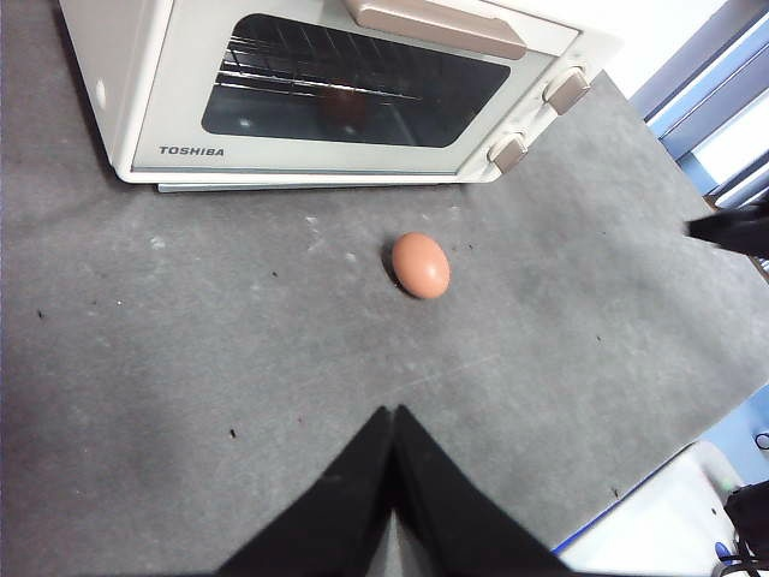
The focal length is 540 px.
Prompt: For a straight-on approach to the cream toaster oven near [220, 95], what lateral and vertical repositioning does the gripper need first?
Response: left 101 millimetres and up 65 millimetres

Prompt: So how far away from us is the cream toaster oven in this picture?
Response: 317 millimetres

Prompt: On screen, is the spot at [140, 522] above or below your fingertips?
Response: below

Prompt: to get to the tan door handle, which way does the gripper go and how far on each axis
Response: right 18 millimetres, up 103 millimetres and forward 221 millimetres

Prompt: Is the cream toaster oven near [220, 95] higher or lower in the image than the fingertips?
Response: higher

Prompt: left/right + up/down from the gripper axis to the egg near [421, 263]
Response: right 21 millimetres and down 64 millimetres

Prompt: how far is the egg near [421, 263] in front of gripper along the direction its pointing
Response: 314 millimetres

